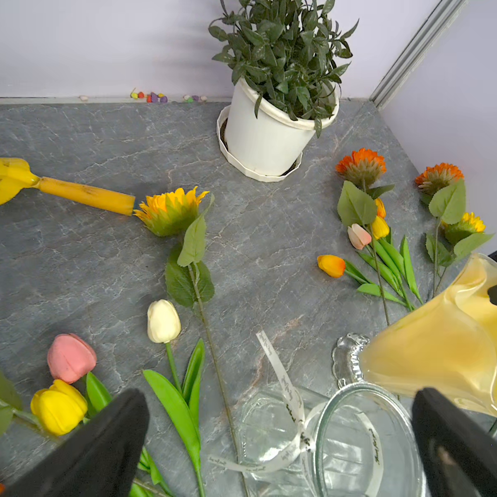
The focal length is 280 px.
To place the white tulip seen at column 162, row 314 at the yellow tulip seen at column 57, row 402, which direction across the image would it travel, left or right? left
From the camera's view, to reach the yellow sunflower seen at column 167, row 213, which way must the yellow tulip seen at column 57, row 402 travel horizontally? right
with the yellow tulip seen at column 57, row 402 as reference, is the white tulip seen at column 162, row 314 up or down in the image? up
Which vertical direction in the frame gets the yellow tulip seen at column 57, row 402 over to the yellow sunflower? up
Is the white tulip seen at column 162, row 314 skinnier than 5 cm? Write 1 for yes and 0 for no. 1
